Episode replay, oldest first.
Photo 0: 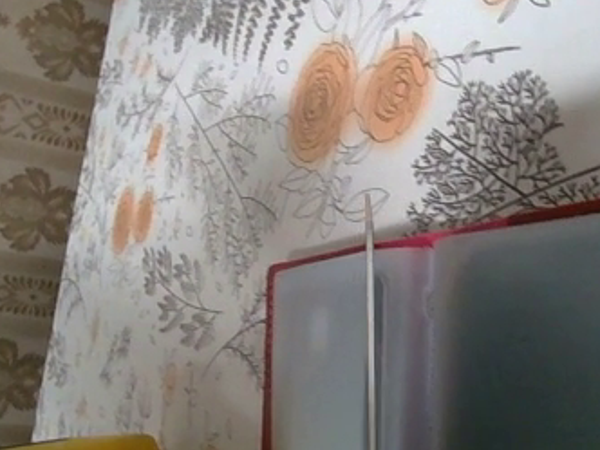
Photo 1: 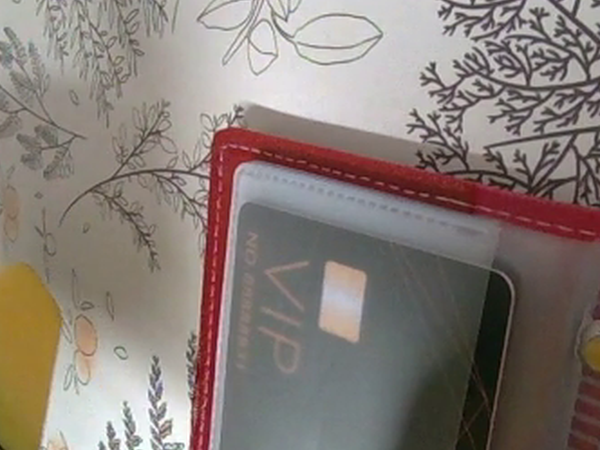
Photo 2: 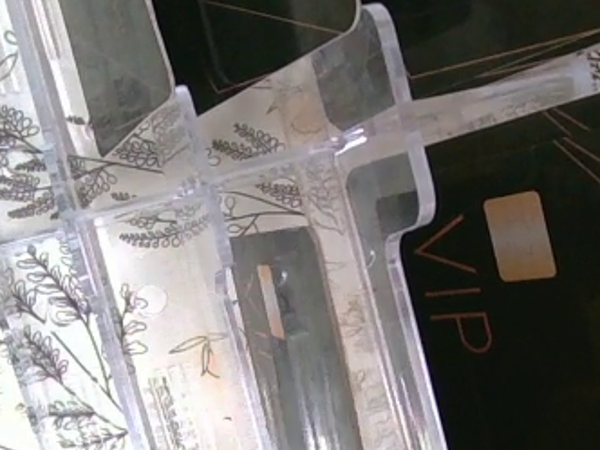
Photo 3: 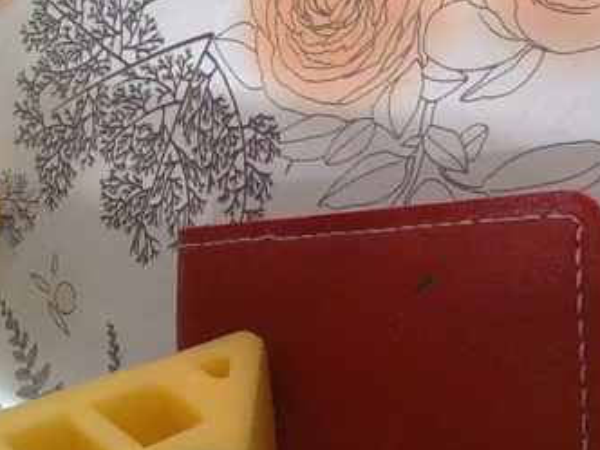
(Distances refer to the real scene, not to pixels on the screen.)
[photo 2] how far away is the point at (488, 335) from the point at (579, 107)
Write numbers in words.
Three centimetres
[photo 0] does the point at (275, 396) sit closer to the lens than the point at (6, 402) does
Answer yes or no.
Yes
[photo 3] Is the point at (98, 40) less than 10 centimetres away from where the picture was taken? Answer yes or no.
No
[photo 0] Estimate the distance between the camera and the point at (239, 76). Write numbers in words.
Twenty-nine centimetres
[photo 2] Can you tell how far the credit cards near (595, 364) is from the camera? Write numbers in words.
Eight centimetres
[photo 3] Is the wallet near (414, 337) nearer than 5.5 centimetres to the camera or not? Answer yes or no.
No
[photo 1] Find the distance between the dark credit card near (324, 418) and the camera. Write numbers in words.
Twelve centimetres
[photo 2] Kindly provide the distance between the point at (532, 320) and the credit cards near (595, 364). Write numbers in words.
One centimetre
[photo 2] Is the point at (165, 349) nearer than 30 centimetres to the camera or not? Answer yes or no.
Yes
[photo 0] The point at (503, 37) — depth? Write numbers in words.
Fifteen centimetres
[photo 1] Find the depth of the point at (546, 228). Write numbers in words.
Nine centimetres
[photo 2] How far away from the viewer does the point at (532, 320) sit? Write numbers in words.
Nine centimetres
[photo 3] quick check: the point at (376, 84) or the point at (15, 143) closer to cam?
The point at (376, 84)
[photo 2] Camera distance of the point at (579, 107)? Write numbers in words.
Eight centimetres
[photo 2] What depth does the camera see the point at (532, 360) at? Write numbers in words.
Nine centimetres
